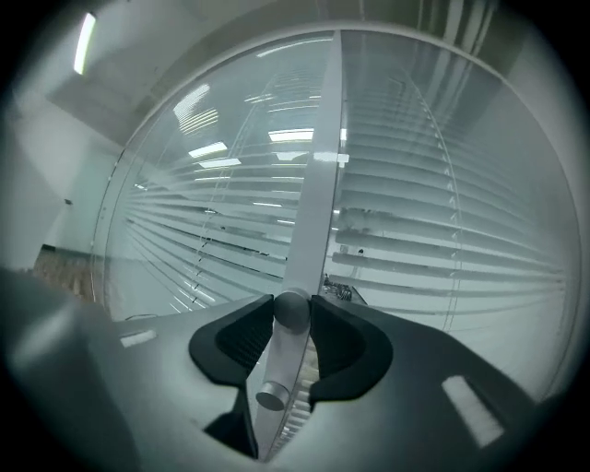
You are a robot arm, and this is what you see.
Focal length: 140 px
How far is point [235, 252] from where the picture was taken? A rough figure will do. Approximately 0.18 metres
State how much farther from the camera point [191, 265] is than point [274, 228]. A rough figure will do. Approximately 0.03 metres
Does point [289, 223] lie farther from the camera than point [194, 235]? Reply YES or NO. NO
nearer the camera? point [365, 228] or point [182, 300] Point [365, 228]
What's the 3D distance point [365, 228] to point [194, 235]? A rough figure will do. Approximately 0.25 metres
